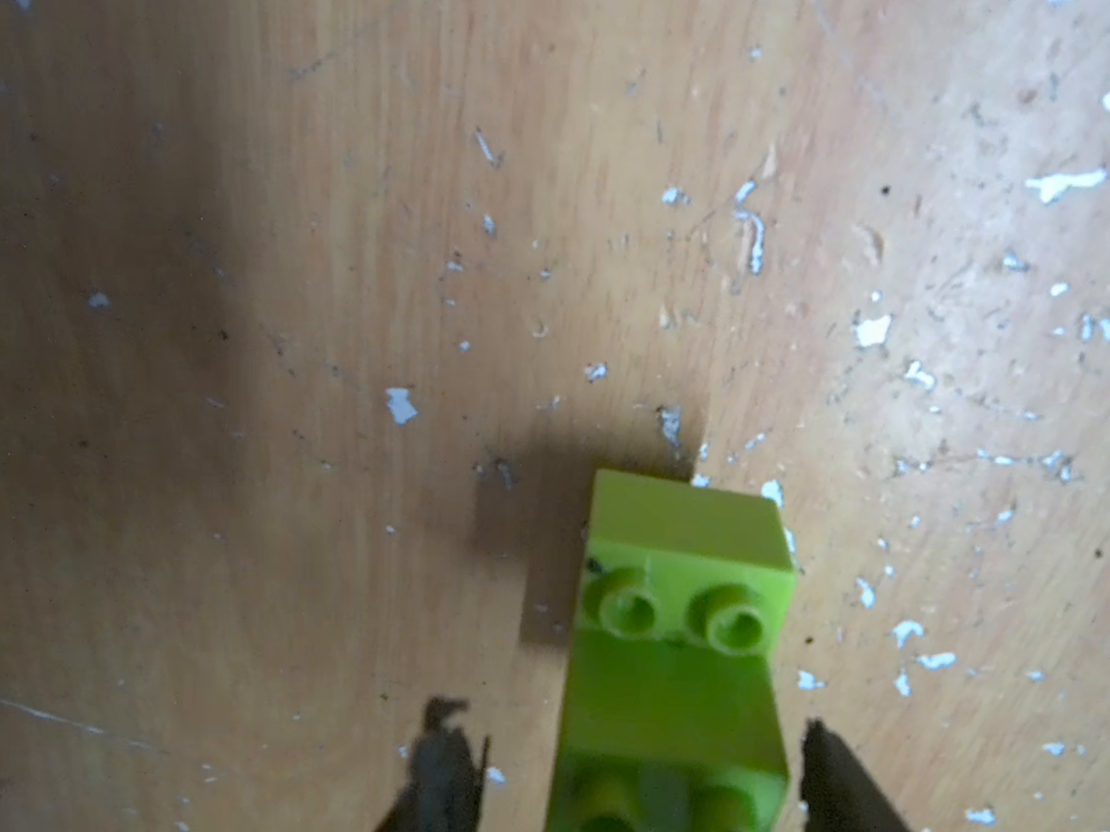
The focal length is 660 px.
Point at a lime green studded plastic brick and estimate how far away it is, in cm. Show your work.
Location: (673, 758)
Edges: (565, 693), (778, 724)
Apparent span = sqrt((778 - 565)**2 + (724 - 693)**2) = 215 px
Actual span ~ 3.0 cm
Depth = focal length * actual span / apparent span = 660 * 3.0 / 215 = 9.2 cm
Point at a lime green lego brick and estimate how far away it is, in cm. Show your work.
Location: (686, 549)
Edges: (587, 549), (794, 580)
Apparent span = sqrt((794 - 587)**2 + (580 - 549)**2) = 209 px
Actual span ~ 3.0 cm
Depth = focal length * actual span / apparent span = 660 * 3.0 / 209 = 9.5 cm
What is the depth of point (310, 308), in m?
0.118
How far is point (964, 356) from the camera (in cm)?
12.1
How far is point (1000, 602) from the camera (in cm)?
14.5
